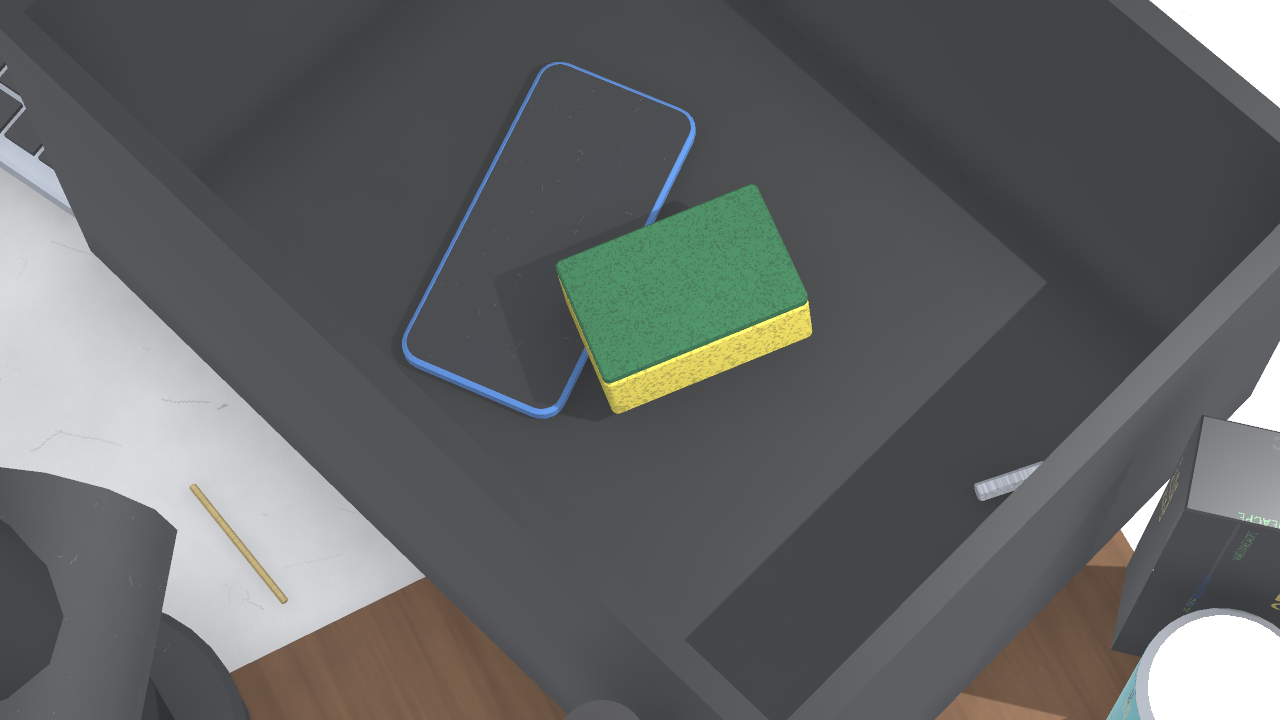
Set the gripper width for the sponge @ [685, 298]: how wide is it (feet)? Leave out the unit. 0.3
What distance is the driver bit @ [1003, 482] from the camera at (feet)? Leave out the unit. 4.0
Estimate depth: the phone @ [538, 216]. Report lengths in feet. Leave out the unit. 4.2
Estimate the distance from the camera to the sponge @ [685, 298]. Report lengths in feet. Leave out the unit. 4.0
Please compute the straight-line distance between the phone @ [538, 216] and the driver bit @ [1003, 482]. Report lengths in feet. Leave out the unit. 0.7
